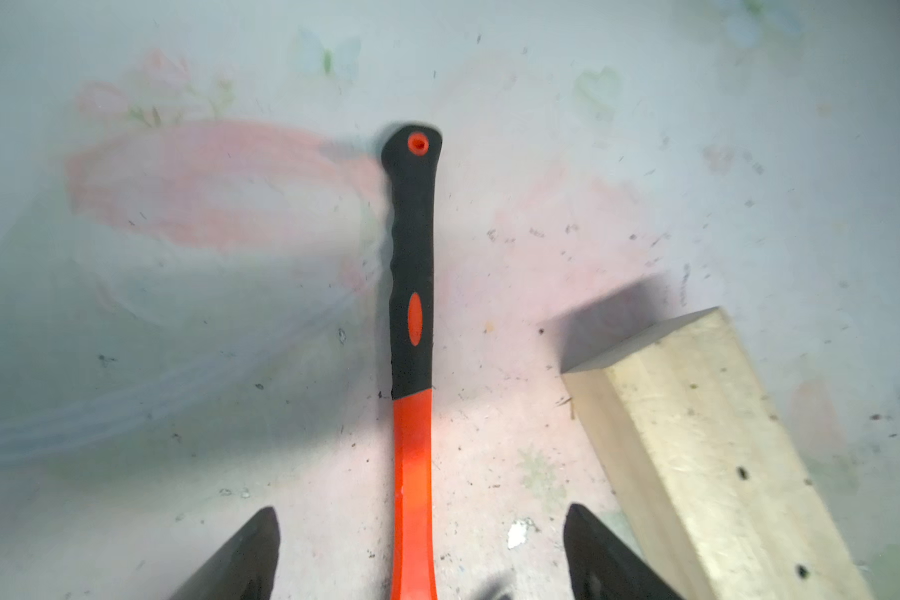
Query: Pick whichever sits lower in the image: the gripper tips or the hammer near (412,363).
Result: The gripper tips.
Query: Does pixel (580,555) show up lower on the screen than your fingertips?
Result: Yes.
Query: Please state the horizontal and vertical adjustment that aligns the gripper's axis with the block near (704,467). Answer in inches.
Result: Right: 5.3 in / down: 1.7 in.
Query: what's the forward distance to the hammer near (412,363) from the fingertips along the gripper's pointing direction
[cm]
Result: 8.2 cm.
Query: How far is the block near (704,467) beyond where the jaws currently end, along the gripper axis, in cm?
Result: 5.1 cm.
